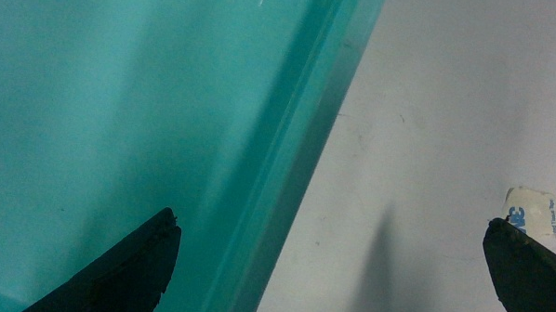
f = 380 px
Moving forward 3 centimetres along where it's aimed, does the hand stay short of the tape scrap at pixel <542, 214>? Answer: yes
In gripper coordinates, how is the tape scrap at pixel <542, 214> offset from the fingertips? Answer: 9.7 centimetres right, 4.1 centimetres down, 5.1 centimetres forward
